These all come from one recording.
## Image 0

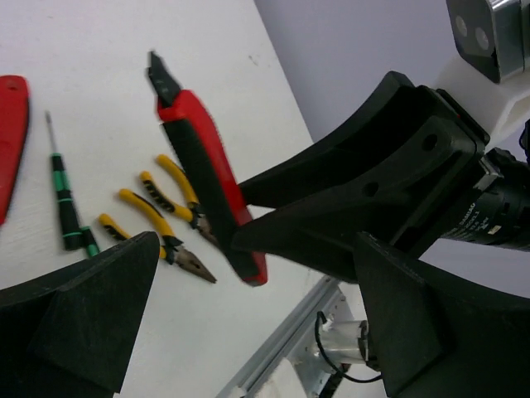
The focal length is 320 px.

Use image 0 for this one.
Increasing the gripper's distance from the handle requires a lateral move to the right.
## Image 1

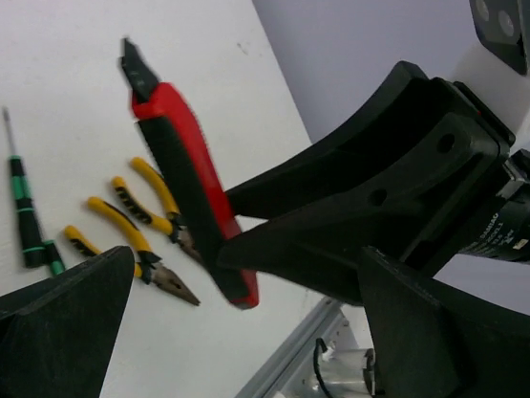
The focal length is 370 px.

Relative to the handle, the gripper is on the right.
